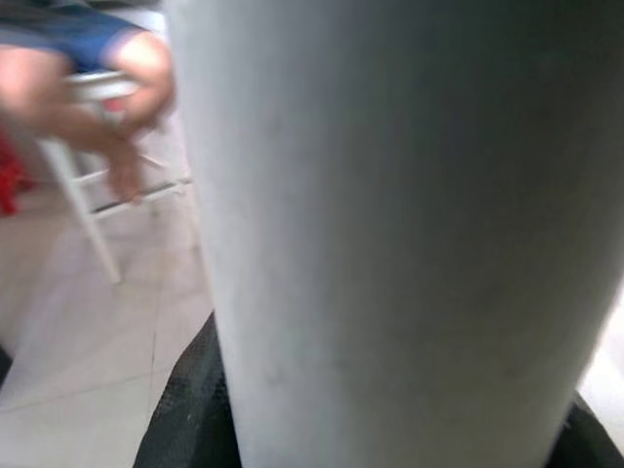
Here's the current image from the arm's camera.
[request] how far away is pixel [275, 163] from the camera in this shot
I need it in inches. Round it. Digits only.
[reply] 2
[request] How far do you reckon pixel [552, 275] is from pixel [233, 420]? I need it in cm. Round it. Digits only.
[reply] 5
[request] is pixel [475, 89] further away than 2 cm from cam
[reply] yes
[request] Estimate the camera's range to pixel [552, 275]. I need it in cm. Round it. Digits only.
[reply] 5
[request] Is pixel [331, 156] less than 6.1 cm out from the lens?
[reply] yes
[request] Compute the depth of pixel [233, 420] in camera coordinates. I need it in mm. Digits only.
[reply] 66
